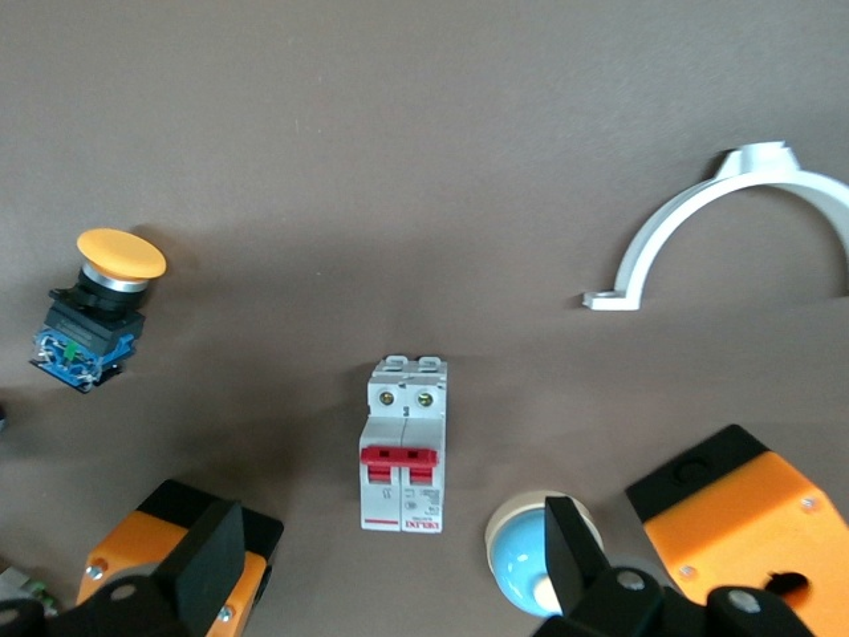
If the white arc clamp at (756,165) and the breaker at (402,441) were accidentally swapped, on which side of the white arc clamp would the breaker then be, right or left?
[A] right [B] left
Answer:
[A]
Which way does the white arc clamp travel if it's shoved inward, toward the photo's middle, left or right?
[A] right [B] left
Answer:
[B]
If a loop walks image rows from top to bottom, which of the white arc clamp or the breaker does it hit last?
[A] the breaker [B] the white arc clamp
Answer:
[A]
